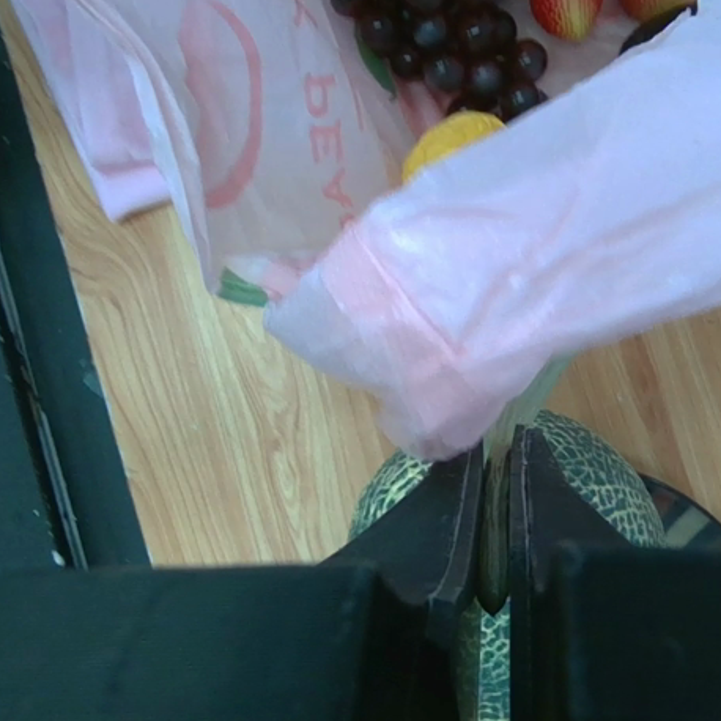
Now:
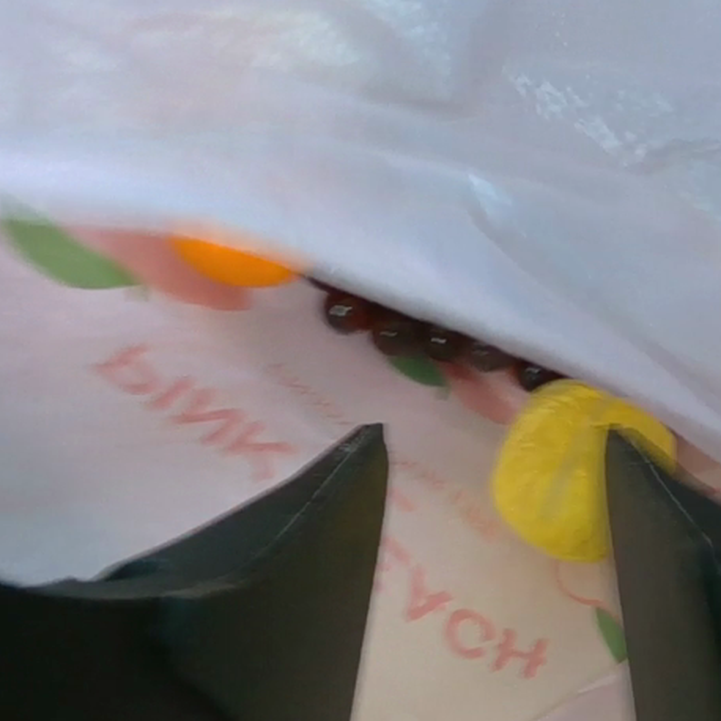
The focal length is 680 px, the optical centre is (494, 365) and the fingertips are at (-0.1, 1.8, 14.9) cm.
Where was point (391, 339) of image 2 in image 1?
[376, 32]
